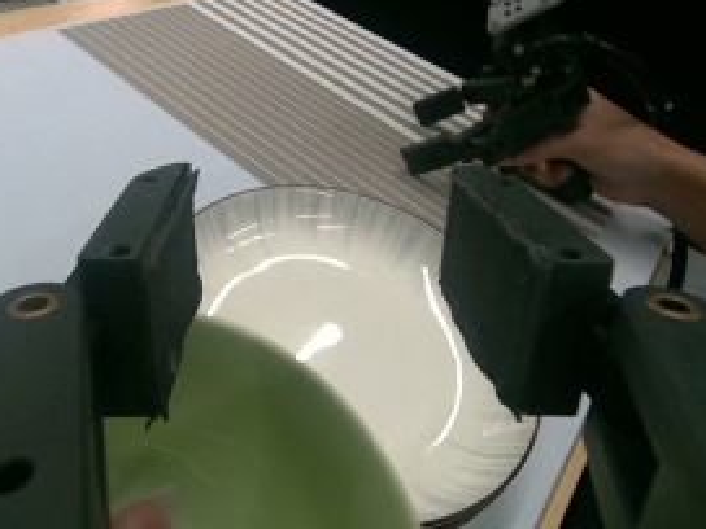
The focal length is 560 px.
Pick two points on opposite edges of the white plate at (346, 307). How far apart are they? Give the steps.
True span ≈ 18.1 cm
Edges: (239, 194), (521, 465)
Apparent span = sqrt((521 - 239)^2 + (465 - 194)^2) = 391 px
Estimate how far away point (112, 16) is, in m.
0.535
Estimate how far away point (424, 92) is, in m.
0.547
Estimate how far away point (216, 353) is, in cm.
14.1
